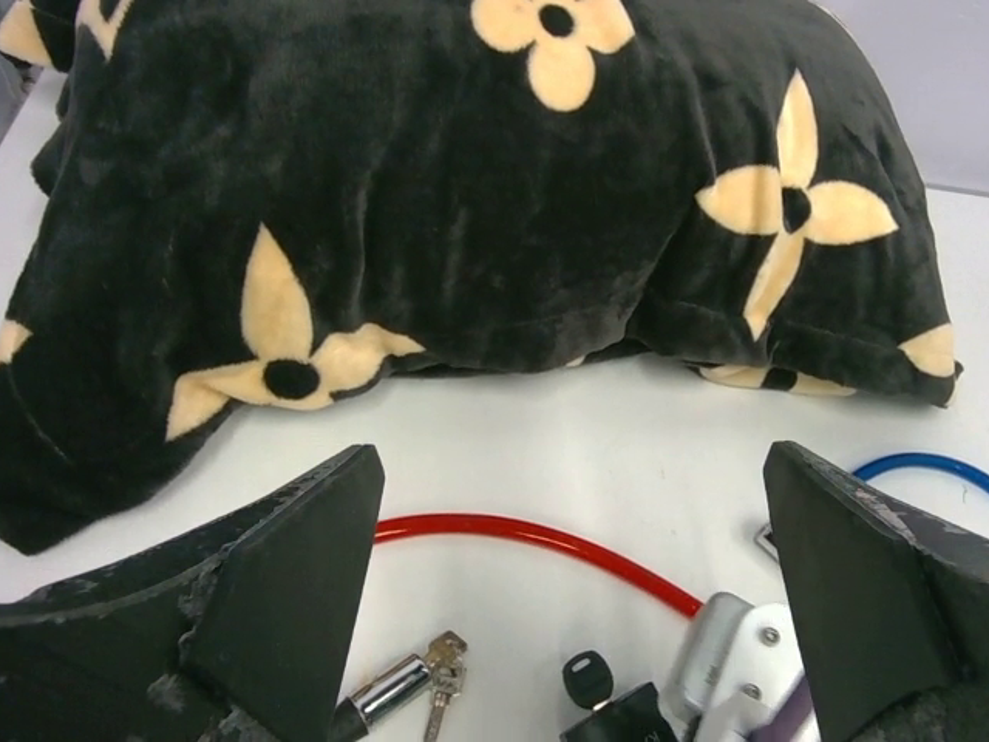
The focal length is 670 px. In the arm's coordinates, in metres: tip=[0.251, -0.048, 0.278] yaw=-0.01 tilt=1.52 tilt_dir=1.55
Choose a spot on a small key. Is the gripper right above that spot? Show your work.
Small key: pixel (589, 679)
Going straight down, the gripper lands at: (459, 695)
Error right in the image ≈ 0.068 m
Error up in the image ≈ 0.008 m
Image right, in the arm's axes = (cos(yaw), sin(yaw)) = (cos(-0.01), sin(-0.01)) = (1.000, -0.010)
Image up, in the arm's axes = (-sin(yaw), cos(yaw)) = (0.010, 1.000)
Move = error right * image right + error up * image up = 0.068 * (1.000, -0.010) + 0.008 * (0.010, 1.000) = (0.068, 0.007) m
Target = tip + move = (0.251, -0.048) + (0.068, 0.007) = (0.319, -0.041) m
Distance to move = sqrt(0.068^2 + 0.007^2) = 0.068 m
Lined up (within 0.02 m)? 0.068 >= 0.02, so no
